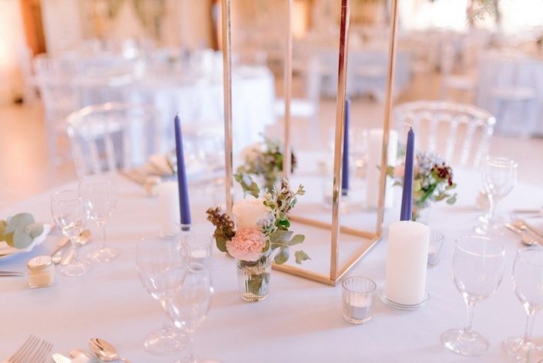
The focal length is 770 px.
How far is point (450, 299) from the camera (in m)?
1.35
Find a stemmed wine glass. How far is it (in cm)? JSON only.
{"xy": [474, 287], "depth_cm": 119.7}
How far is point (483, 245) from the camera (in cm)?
127.8
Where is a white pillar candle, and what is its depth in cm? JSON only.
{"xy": [407, 262], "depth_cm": 131.2}
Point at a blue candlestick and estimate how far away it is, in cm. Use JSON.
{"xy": [181, 178], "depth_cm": 150.8}
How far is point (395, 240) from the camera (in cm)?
131.9
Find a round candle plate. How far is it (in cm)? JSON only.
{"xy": [402, 305], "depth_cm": 132.7}
